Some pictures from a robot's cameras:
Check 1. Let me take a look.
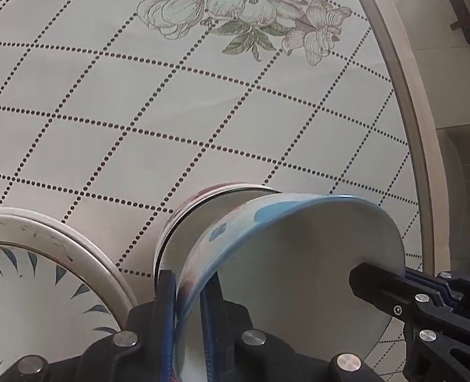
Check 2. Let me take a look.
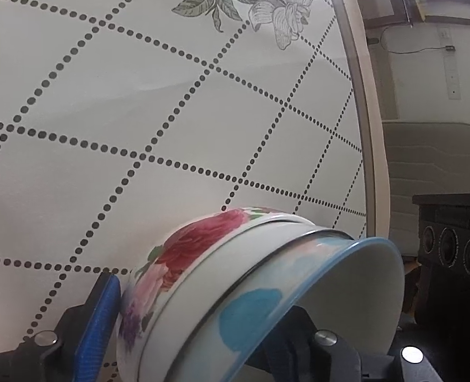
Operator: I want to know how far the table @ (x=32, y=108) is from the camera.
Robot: About 103 mm
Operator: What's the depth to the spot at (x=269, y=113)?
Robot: About 189 mm
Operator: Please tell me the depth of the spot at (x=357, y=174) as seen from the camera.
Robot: About 276 mm
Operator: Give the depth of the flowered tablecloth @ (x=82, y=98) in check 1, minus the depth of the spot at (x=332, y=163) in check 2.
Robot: -33 mm
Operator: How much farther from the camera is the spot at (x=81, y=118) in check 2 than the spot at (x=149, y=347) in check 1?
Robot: 45 mm
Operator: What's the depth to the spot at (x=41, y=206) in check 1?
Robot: About 212 mm
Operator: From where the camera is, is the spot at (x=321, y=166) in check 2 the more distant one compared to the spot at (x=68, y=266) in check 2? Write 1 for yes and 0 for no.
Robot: 1
